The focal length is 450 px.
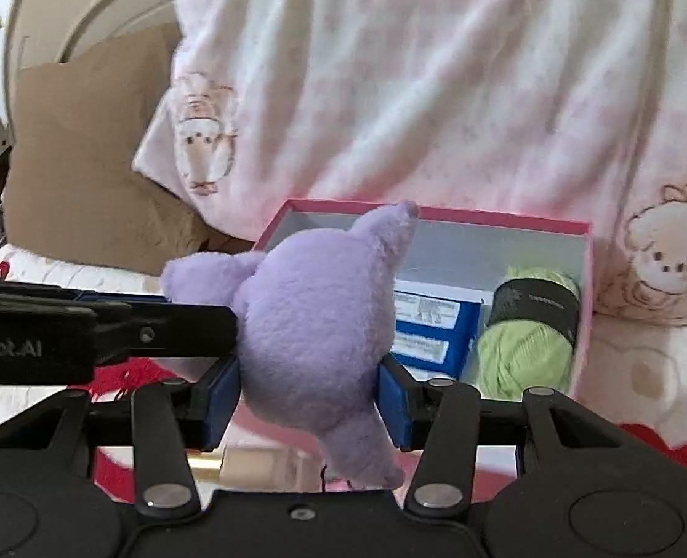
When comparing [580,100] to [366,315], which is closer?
[366,315]

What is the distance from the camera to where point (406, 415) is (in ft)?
0.320

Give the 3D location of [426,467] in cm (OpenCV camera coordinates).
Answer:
(1.4, 3.0, 6.8)

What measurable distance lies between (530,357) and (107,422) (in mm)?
292

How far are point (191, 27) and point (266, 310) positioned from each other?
15.70 inches

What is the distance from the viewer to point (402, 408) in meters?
0.101

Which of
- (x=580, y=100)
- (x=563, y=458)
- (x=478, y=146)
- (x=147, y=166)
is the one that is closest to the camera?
(x=563, y=458)

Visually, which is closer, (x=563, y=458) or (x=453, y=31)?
(x=563, y=458)

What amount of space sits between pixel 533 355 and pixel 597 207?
0.130m

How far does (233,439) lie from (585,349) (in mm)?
307

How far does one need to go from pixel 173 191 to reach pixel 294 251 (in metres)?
0.429

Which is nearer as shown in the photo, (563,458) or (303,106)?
(563,458)

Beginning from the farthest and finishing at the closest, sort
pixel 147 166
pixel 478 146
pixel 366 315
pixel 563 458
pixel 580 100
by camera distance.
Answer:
pixel 147 166
pixel 478 146
pixel 580 100
pixel 366 315
pixel 563 458

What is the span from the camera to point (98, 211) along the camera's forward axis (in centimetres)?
58.1

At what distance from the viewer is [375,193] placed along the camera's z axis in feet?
1.376

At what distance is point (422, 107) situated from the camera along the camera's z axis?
0.356 m

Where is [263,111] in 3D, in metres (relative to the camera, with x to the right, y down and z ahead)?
(-0.073, -0.157, 0.406)

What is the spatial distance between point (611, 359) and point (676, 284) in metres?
0.086

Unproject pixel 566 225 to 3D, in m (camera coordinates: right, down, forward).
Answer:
(0.173, -0.040, 0.325)

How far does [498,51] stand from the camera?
30.6 centimetres

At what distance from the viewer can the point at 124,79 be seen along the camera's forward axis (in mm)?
516

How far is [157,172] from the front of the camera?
501 millimetres

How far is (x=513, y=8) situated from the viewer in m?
0.281
